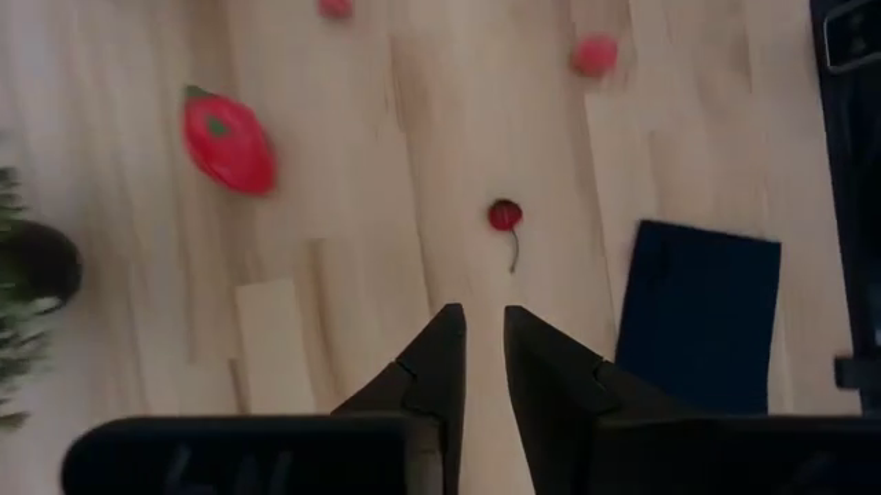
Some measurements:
**What's the left/right, up/down, in/out move that gets the jaws onto the larger red fruit at <229, 140>? No need to be exact.**
Left: 143 millimetres, up: 27 millimetres, forward: 182 millimetres

**Should the TCP slide left or right to align with the stemmed cherry at <505, 215>?**
Right

**From fingertips to the folded dark blue cloth at <698, 315>, what's the distance? No need to be exact.**
About 290 millimetres

**Distance the end effector must still advance to come level with the stemmed cherry at <505, 215>? No need to be exact.**
About 209 millimetres

